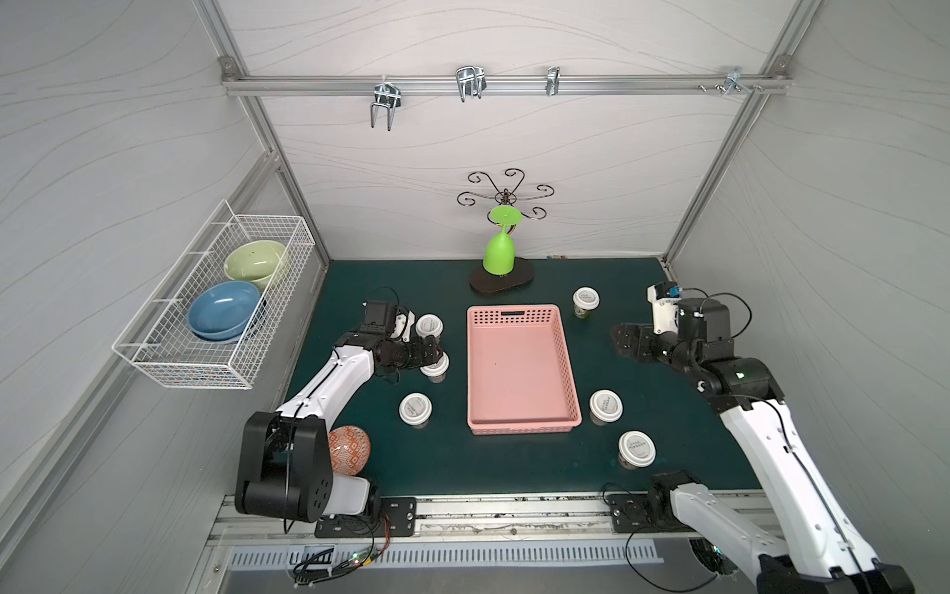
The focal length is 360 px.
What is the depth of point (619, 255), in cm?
126.1
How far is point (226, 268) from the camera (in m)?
0.698
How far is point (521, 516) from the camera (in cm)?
76.3
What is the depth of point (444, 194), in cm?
108.1
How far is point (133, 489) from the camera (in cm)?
58.1
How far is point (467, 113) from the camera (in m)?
0.902
